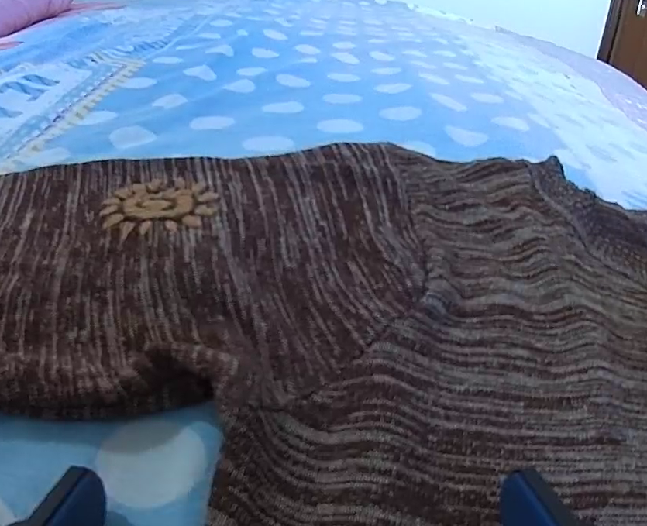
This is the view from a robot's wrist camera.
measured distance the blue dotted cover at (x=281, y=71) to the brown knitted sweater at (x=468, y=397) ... 14.9 inches.
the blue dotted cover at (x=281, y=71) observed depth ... 16.9 inches.
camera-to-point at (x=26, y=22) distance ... 33.1 inches.
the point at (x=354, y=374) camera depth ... 5.5 inches.
